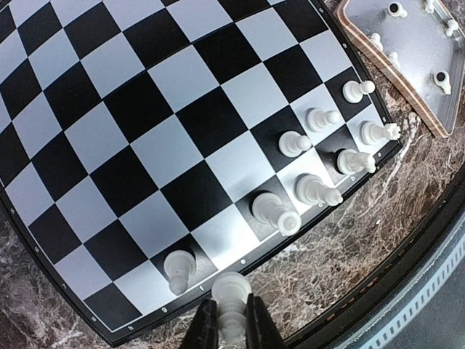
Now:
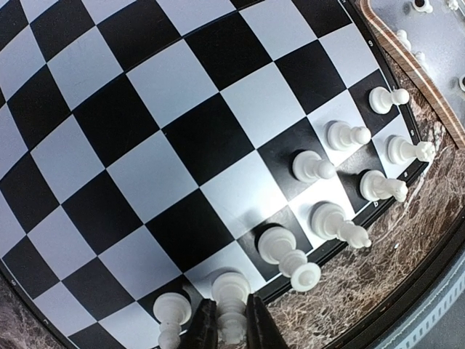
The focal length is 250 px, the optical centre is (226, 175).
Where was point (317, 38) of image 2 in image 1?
[298, 43]
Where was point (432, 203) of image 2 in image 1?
[411, 185]
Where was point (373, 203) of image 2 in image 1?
[350, 177]
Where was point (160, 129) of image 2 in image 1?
[174, 113]
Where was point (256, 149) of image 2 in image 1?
[249, 129]
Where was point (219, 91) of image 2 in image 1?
[220, 85]
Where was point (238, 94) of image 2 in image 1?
[235, 87]
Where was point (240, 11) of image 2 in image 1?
[236, 23]
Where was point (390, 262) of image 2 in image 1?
[373, 236]
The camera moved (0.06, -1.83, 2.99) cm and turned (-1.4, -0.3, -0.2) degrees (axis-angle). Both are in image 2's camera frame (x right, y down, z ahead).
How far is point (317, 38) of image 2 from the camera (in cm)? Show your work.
Match in image 1: (298, 43)
Lens distortion: too large to triangulate
Depth ≈ 11.4 cm
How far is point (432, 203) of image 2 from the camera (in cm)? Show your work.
Match in image 1: (411, 185)
Lens distortion: too large to triangulate
Depth ≈ 16.1 cm
